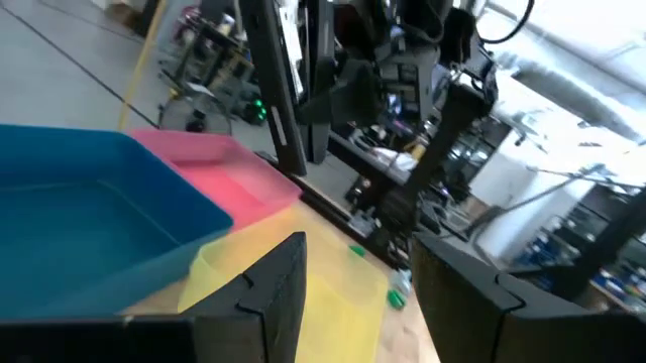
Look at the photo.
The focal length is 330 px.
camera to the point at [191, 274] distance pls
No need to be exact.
0.3m
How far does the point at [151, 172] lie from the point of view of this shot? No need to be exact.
0.4m
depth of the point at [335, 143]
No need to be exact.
1.1m
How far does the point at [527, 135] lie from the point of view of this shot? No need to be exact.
4.3m
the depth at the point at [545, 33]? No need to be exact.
3.9m
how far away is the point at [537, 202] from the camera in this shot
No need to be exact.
4.5m
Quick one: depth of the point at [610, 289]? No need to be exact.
4.1m
